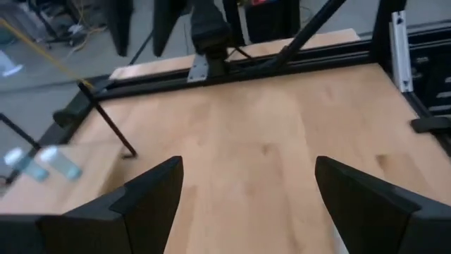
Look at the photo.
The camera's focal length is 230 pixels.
The lateral shift required before the jaws line up with the white cap at [15, 154] is 35.6 centimeters left.
In this image, the depth of the white cap at [15, 154] is roughly 36.7 centimeters.
